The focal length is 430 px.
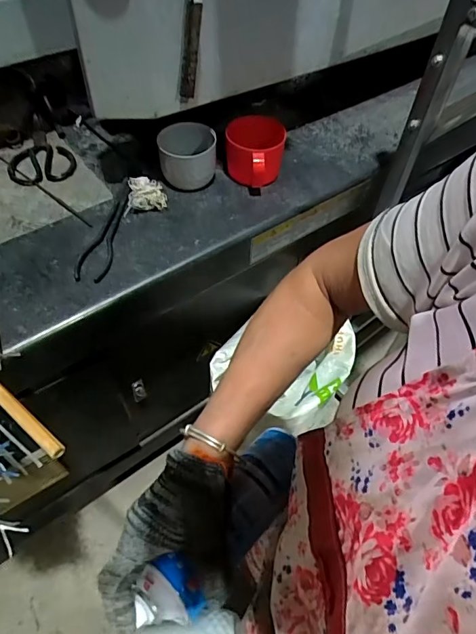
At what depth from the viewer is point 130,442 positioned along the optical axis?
45.21 inches

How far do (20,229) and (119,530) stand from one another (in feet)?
3.098

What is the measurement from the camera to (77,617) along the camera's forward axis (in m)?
1.131

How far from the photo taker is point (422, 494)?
202 millimetres

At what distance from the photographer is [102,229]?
744 millimetres

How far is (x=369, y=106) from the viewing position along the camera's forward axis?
101.1 centimetres

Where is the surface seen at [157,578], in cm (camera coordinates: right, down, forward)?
(-6.2, 20.3, 33.4)

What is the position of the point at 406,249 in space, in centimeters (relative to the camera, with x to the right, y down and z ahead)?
(11.2, -4.5, 28.5)

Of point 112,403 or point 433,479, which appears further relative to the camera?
point 112,403

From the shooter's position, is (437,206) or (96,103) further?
(96,103)

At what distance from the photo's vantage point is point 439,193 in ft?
0.884

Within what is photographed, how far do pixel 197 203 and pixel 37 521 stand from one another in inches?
36.31

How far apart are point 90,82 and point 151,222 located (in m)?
0.230

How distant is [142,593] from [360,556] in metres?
0.204

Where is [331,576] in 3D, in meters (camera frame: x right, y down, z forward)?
(0.052, 0.143, 0.237)

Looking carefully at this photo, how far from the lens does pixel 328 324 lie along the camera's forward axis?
0.387 metres

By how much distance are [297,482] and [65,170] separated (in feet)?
2.571

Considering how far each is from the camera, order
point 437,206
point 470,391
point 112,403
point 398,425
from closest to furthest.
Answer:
point 470,391 < point 398,425 < point 437,206 < point 112,403

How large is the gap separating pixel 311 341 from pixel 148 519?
0.197 m

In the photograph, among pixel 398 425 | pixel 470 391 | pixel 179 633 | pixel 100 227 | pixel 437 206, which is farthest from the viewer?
pixel 100 227

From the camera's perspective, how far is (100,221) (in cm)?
76.1

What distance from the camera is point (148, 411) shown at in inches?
42.62
